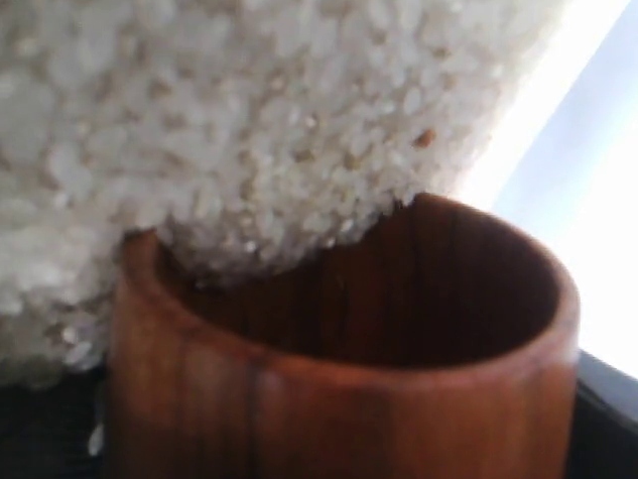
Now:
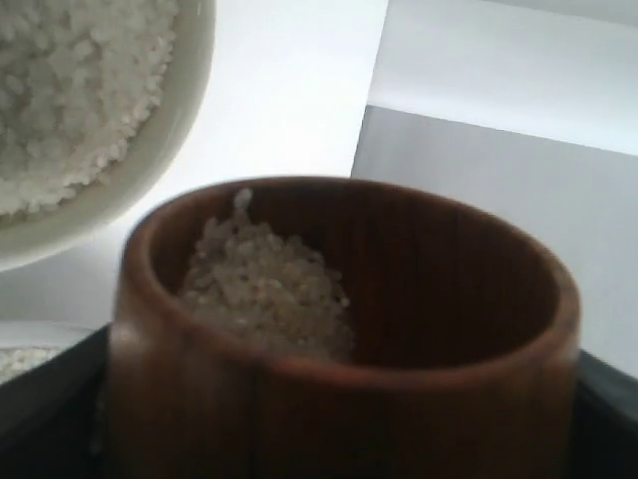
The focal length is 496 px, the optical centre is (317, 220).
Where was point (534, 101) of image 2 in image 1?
out of view
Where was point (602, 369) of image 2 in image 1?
on the gripper
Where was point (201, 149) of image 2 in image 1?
out of view
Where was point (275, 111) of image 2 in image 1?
out of view
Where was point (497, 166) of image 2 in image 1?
out of view
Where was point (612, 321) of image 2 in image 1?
out of view
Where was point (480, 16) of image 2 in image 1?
out of view
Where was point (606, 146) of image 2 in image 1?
out of view
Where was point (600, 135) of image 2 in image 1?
out of view
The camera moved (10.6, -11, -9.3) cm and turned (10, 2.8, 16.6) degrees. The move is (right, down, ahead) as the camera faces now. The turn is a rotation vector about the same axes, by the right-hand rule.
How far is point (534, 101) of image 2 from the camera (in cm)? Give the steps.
Same point in image 1: out of view, so can't triangulate
Depth by eye ≈ 30.5 cm
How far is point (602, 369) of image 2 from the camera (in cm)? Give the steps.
Same point in image 1: it moves with the camera, so can't triangulate
Depth by eye ≈ 8.1 cm
